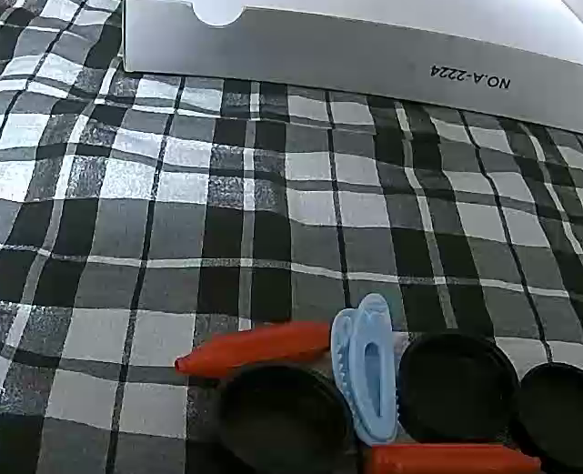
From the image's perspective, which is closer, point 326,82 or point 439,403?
point 439,403

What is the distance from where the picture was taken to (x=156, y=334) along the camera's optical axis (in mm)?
178

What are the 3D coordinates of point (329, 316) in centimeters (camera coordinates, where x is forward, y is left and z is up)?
(19.3, -1.1, -2.2)

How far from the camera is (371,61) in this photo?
10.80 inches

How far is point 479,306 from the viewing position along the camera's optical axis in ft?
0.665

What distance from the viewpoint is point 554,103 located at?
0.288 meters

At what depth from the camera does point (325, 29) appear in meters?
0.265

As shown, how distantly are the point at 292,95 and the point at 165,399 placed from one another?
0.511 feet

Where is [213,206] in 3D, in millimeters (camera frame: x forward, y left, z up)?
(214, 24, 10)

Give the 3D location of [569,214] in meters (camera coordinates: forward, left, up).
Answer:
(0.250, -0.109, 0.011)

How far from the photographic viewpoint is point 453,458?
153 millimetres

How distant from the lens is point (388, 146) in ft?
0.847

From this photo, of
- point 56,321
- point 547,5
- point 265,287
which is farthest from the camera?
point 547,5

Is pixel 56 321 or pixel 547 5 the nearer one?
pixel 56 321

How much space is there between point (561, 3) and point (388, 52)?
263 mm

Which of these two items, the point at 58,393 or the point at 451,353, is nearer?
the point at 58,393

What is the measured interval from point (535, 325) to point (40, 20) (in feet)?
0.810

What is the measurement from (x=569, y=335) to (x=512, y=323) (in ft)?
0.068

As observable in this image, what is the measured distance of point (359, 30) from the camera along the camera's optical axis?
0.872ft

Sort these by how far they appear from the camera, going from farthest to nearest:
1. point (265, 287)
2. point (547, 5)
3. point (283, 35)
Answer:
point (547, 5), point (283, 35), point (265, 287)

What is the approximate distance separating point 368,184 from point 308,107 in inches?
2.01

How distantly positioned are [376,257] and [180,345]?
0.232ft

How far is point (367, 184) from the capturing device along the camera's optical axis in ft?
0.785
